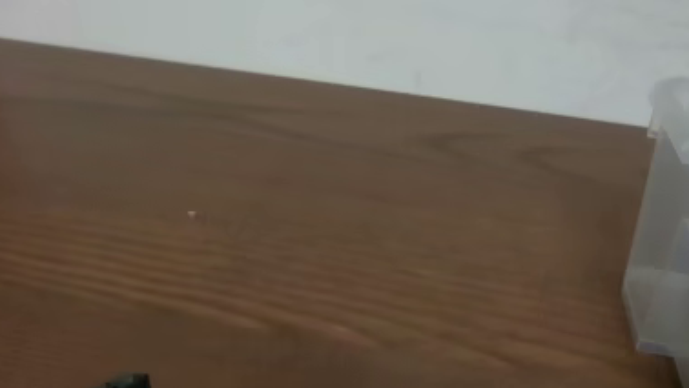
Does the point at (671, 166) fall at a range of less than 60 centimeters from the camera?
yes
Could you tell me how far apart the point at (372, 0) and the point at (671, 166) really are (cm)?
about 37.2 centimeters
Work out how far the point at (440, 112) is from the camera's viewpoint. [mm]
about 587 millimeters
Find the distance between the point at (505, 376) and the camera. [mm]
about 309 millimeters
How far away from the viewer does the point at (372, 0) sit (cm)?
about 57.3 centimeters
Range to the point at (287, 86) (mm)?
about 620 millimeters
